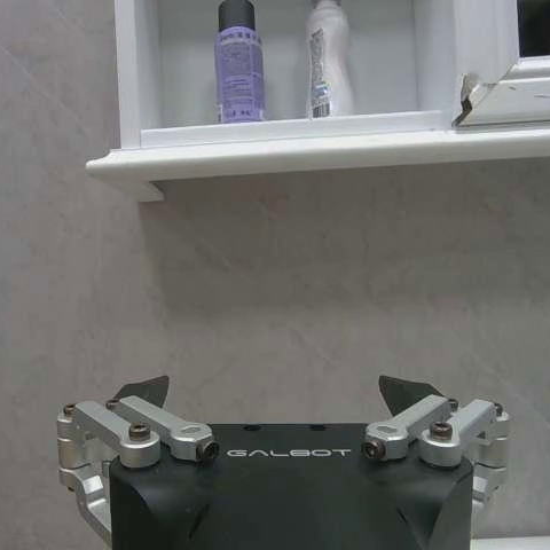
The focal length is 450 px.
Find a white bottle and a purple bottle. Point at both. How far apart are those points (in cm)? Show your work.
White bottle: pixel (327, 28), depth ≈ 42.1 cm
Purple bottle: pixel (238, 46), depth ≈ 39.9 cm
Offset across the image ≈ 8.7 cm
Depth offset = 42.1 − 39.9 = 2.2 cm
Distance = √(offset across the image² + depth offset²) = √(8.7² + 2.2²) = 9.0 cm
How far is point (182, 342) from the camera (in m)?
0.484
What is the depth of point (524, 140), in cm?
34.9
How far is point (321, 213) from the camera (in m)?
0.475
